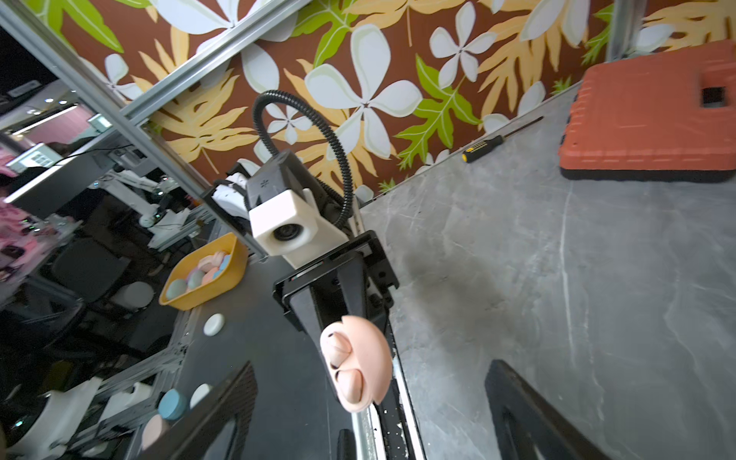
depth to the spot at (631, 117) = 0.405m.
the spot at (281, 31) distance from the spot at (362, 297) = 0.507m.
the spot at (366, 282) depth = 0.200m.
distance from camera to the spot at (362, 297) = 0.187m.
